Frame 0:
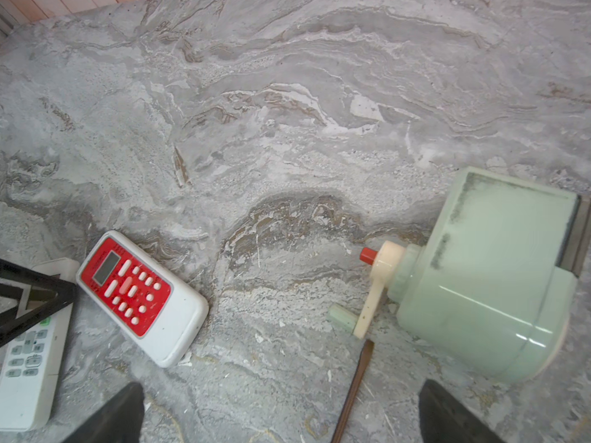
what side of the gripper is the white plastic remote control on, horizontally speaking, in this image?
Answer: left
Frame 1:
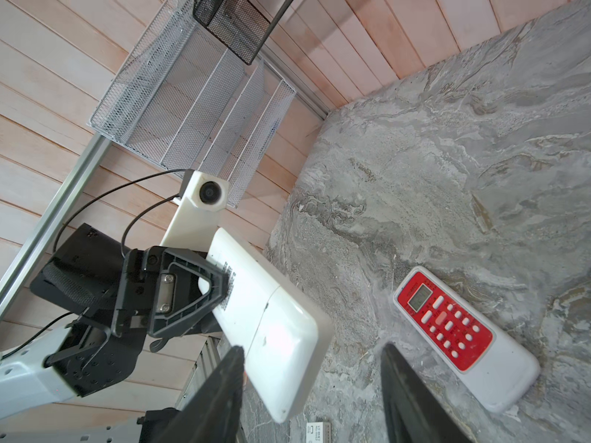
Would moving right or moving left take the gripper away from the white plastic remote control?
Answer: left
